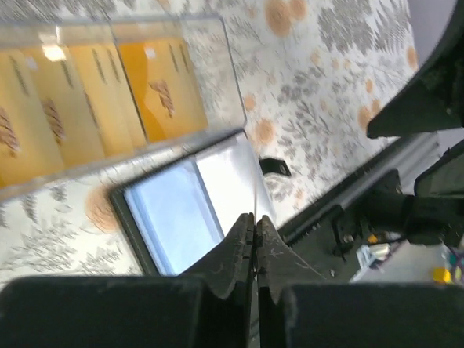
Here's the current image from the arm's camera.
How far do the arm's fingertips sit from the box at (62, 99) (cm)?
approximately 18.3 centimetres

